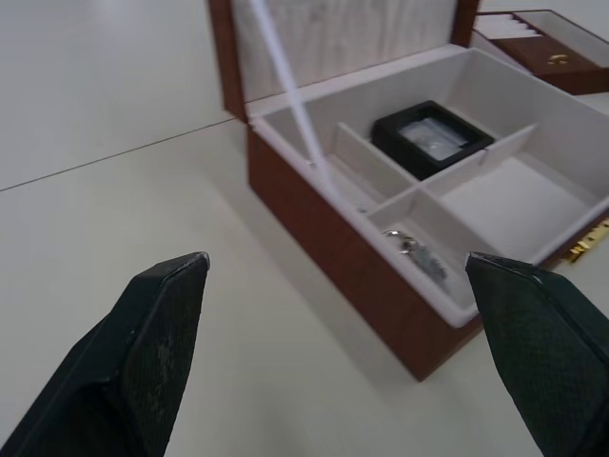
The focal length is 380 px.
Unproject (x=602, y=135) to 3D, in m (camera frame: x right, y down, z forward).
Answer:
(0.213, -0.066, 0.264)

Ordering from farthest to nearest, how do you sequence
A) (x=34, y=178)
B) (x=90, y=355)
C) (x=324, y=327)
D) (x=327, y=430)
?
(x=34, y=178)
(x=324, y=327)
(x=327, y=430)
(x=90, y=355)

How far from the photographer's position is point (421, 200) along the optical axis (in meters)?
0.24

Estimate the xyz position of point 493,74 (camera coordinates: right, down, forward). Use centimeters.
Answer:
(15.8, -12.8, 31.0)

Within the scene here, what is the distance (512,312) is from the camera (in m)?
0.08

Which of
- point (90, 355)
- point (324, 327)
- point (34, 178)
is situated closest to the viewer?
point (90, 355)

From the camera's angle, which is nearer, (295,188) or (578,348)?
(578,348)

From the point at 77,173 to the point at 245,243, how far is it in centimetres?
13.5

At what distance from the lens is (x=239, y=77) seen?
0.710 ft

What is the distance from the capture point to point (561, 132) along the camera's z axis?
0.937 feet

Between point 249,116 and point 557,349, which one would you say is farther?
point 249,116

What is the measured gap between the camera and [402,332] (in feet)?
0.59

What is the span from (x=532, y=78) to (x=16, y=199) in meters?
0.38

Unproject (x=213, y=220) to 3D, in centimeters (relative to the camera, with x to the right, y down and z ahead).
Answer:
(-5.9, -0.6, 24.7)

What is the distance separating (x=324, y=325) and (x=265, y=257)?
55mm

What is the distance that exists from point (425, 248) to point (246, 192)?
0.13 m

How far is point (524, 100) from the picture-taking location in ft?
0.98

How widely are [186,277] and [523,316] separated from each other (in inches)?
2.87

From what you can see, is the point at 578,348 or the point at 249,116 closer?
the point at 578,348

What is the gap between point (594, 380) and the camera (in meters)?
0.06

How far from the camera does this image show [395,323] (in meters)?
0.18

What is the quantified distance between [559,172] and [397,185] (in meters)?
0.15

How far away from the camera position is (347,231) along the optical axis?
187 millimetres
